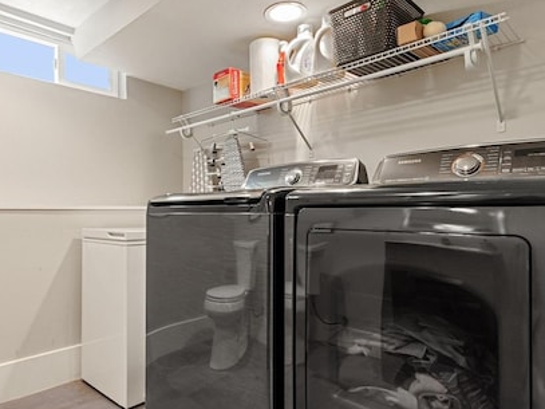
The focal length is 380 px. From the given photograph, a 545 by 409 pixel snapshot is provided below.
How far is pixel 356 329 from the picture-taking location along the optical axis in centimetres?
103

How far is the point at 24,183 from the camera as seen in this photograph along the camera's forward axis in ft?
7.10

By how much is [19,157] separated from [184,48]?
1.16 meters

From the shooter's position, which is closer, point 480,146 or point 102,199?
point 480,146

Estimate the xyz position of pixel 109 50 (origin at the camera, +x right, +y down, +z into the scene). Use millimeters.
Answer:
(-979, -915, 2228)

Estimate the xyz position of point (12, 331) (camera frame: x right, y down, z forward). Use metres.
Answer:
(-1.46, 0.71, 2.02)

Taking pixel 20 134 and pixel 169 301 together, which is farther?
pixel 20 134

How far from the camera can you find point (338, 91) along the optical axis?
2.02m

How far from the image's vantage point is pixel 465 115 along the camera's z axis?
164 centimetres

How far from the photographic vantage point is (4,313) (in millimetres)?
1999

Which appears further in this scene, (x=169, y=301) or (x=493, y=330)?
(x=169, y=301)

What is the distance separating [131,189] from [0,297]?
1.06 m

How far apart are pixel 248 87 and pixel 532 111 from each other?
4.39 feet

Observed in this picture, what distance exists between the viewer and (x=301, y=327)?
3.66 ft

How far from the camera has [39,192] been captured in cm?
222

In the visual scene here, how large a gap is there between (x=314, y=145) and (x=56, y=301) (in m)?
1.78

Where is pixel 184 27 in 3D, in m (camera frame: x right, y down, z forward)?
(-0.47, -0.92, 1.99)

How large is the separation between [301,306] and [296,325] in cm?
6

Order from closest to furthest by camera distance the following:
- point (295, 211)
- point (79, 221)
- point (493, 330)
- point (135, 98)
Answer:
point (493, 330) → point (295, 211) → point (79, 221) → point (135, 98)

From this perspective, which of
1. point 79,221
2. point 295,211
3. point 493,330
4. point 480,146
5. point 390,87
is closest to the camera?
point 493,330

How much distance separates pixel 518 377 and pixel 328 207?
556 millimetres

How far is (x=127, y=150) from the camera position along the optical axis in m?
2.69

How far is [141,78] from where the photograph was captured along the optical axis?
273 centimetres
